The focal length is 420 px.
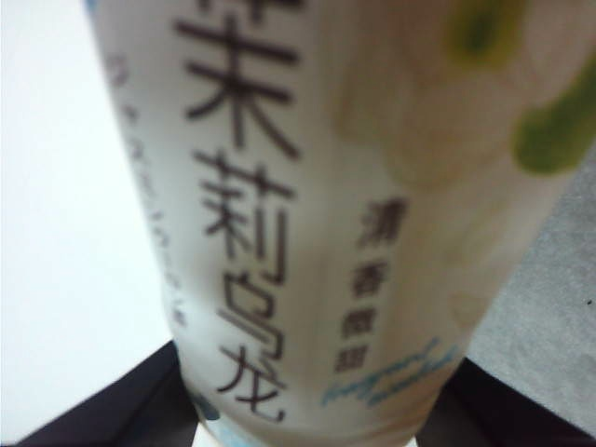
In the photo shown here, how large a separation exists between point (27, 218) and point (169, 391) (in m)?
0.516

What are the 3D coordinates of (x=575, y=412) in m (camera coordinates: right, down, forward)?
(0.195, 0.136, 0.306)

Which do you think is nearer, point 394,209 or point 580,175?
point 394,209

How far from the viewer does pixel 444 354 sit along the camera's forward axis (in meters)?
0.075

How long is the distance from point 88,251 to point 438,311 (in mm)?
600

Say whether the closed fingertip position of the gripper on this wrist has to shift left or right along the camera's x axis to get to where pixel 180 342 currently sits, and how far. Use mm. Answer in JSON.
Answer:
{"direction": "left", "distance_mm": 22}

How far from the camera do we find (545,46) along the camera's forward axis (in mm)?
44

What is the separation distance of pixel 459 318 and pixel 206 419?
50mm

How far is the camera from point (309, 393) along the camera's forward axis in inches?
2.42

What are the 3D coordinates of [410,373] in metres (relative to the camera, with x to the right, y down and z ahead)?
(0.017, 0.025, 0.070)

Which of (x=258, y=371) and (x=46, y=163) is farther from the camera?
(x=46, y=163)

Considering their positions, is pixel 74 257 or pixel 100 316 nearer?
pixel 74 257

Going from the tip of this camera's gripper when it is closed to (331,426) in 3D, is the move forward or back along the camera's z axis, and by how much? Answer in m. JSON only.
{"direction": "back", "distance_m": 0.055}

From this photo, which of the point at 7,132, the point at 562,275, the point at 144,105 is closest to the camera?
the point at 144,105

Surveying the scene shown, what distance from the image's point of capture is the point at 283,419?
0.066 m

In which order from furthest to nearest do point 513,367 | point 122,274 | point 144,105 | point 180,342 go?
point 122,274 → point 513,367 → point 180,342 → point 144,105

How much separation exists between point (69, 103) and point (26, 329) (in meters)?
0.320

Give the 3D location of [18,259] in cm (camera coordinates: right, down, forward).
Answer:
(-35.4, 4.3, 52.4)

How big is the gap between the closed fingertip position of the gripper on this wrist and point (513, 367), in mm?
282

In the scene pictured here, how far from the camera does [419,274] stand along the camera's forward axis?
5.4 centimetres

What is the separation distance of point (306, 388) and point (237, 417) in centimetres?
1.7

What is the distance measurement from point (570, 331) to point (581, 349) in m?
0.014

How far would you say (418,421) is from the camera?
86mm

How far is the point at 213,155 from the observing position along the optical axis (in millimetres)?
45

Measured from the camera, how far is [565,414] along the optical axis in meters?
0.316

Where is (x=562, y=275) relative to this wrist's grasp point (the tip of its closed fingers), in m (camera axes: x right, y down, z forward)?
(0.154, 0.001, 0.133)

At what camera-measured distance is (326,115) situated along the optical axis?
4.1 centimetres
